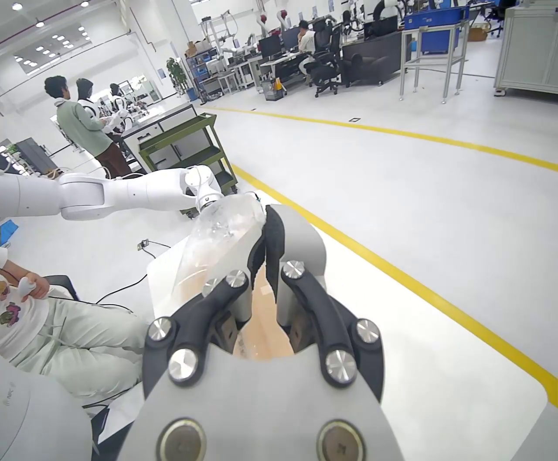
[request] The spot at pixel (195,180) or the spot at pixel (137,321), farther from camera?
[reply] The spot at pixel (137,321)
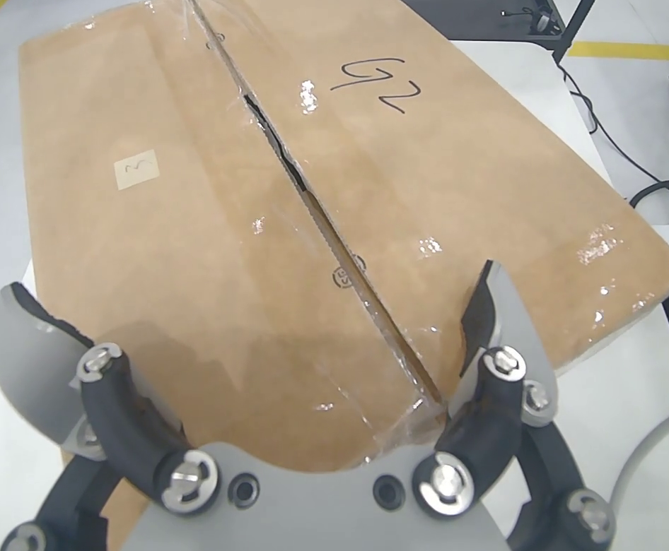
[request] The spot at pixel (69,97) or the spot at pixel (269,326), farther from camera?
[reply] The spot at pixel (69,97)
